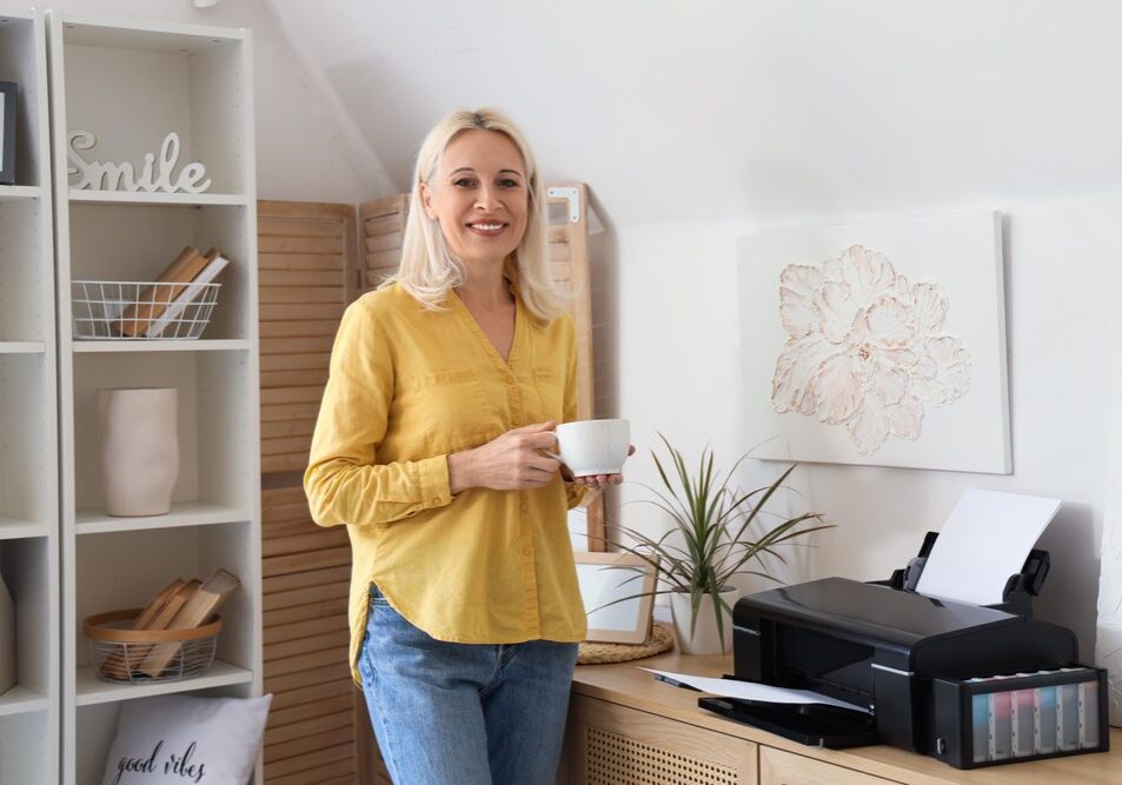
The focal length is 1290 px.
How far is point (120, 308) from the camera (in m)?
2.768
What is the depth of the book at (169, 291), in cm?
275.6
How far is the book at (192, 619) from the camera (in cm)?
276.2
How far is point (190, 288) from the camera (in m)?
2.746
